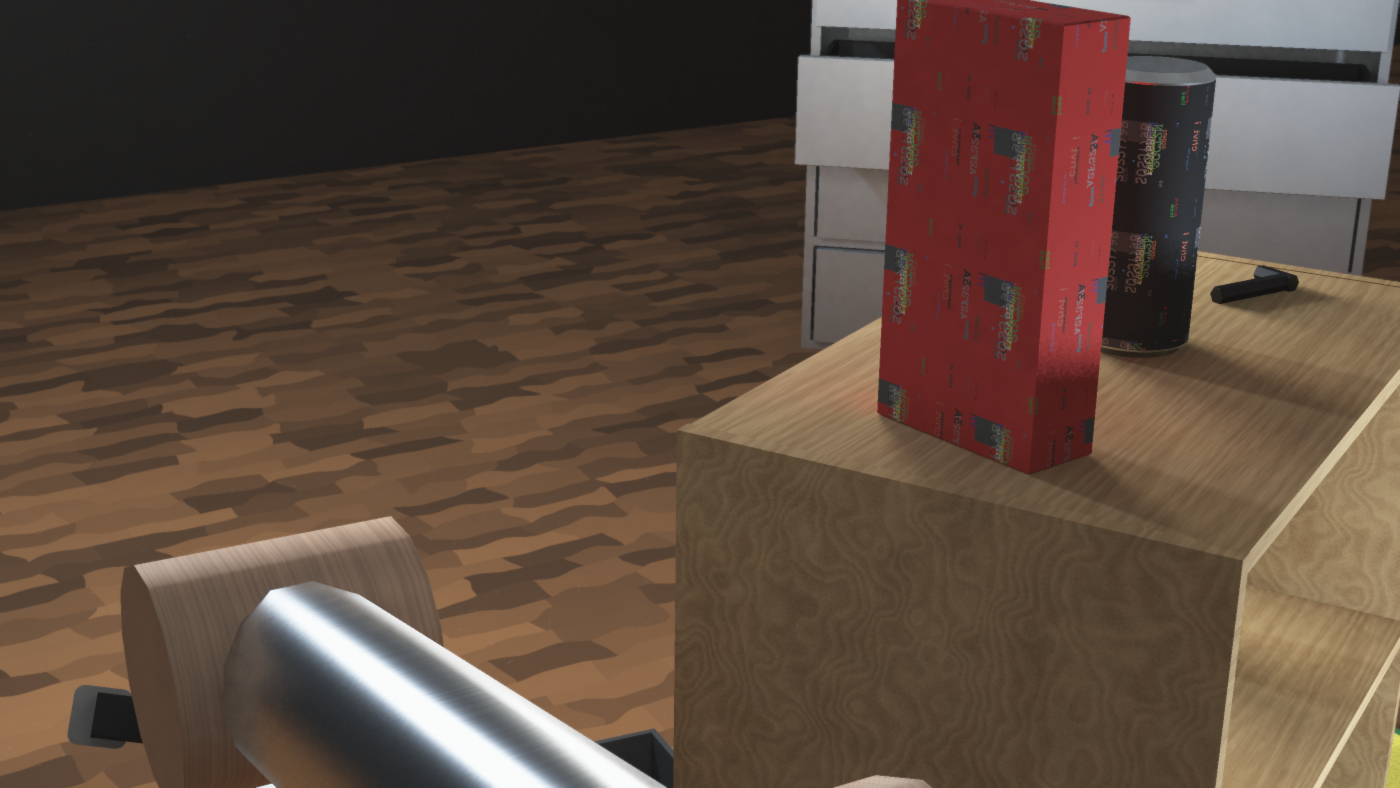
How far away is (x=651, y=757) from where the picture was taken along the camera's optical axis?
1569 millimetres

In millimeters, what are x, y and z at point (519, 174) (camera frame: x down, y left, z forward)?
(-436, 358, 3749)

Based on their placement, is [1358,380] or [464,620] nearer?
[1358,380]

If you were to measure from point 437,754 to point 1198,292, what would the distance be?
0.551 meters

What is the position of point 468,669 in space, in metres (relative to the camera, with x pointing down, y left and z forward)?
(0.098, 0.083, 0.674)

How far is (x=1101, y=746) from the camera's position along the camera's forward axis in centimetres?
72.4

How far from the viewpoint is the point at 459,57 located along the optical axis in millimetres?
3830

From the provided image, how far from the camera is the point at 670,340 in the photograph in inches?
108.82

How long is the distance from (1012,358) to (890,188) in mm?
90

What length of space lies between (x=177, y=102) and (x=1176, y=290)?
296.4cm

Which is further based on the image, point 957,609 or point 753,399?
point 753,399

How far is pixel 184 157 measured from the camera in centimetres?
357.7

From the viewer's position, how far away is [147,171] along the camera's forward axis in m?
3.546

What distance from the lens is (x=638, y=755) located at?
1.563 m

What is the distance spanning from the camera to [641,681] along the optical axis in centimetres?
178.6

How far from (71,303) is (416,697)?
2433 millimetres

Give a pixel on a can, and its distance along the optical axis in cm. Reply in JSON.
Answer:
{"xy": [1157, 205], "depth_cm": 85.8}

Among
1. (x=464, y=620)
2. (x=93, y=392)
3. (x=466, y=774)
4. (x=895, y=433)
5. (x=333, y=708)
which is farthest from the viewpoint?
(x=93, y=392)

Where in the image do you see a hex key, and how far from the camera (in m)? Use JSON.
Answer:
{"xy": [1255, 286], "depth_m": 0.980}
